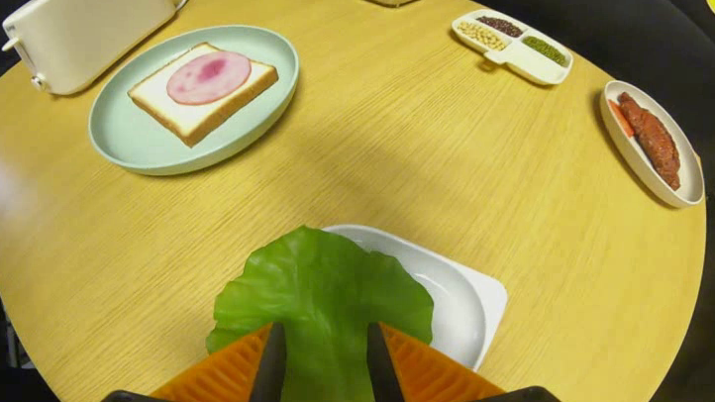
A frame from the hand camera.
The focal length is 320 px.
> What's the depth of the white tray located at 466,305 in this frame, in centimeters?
18.3 centimeters
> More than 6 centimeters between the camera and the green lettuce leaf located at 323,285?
yes
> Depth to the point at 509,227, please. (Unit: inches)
8.7 inches
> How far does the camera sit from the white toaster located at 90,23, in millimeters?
214 millimeters
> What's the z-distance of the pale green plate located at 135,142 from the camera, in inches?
8.9 inches
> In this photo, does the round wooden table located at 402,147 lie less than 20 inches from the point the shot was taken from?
yes
